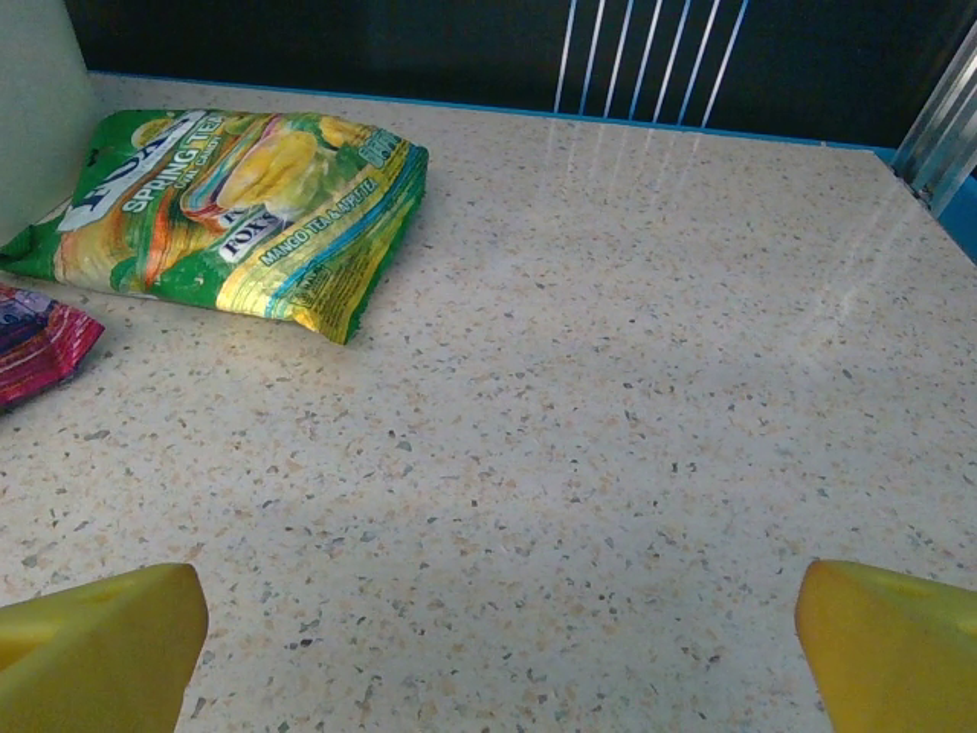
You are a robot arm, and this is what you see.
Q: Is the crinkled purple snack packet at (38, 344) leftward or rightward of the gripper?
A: left
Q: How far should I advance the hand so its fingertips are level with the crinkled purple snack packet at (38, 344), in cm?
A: 11.8cm
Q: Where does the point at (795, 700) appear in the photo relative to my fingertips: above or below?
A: below
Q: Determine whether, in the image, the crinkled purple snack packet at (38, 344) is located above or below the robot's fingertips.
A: above
